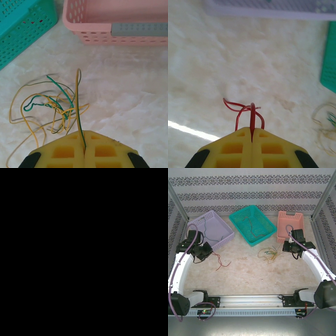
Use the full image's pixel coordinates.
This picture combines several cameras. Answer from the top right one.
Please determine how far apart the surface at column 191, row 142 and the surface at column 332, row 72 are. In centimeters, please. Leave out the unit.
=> 35.1
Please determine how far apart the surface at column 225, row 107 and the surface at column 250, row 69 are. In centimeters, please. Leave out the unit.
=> 9.3
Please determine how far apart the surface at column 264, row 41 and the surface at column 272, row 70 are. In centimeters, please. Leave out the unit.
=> 6.5
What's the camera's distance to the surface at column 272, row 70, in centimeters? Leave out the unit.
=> 30.7
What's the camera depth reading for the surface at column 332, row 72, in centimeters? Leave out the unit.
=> 33.5
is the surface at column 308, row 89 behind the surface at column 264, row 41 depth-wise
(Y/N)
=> Y
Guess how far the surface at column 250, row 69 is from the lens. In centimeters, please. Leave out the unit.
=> 28.3
